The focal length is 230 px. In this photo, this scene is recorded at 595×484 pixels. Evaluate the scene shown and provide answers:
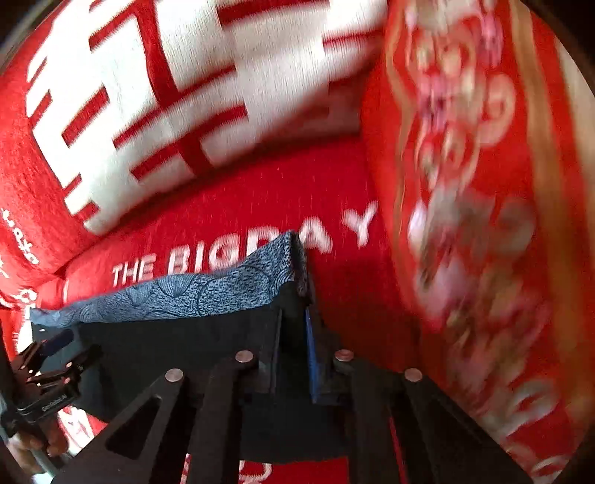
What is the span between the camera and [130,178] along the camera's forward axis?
174 mm

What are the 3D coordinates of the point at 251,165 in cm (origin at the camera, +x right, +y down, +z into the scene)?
(-4.4, -9.7, 23.5)

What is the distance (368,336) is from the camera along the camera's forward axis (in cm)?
15.5

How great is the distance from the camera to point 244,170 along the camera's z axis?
0.774 feet

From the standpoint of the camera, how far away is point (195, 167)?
0.195 meters

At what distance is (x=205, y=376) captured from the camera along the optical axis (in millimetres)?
66

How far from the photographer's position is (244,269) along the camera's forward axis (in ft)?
0.576

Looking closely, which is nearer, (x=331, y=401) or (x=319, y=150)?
(x=331, y=401)

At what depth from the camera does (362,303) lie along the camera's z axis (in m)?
0.165

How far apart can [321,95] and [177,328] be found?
0.236m

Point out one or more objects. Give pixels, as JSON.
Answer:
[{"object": "embroidered red cushion", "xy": [465, 186]}, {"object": "pants", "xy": [179, 335]}]

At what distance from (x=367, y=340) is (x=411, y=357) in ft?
0.121

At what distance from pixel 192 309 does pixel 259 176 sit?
14.7cm

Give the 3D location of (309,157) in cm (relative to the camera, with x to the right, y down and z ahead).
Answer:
(1.7, -9.8, 21.9)

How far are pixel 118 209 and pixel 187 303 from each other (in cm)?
14.2

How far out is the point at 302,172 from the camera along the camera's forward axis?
21.7 centimetres

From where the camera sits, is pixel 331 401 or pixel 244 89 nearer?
pixel 331 401

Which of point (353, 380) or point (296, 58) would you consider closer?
point (353, 380)
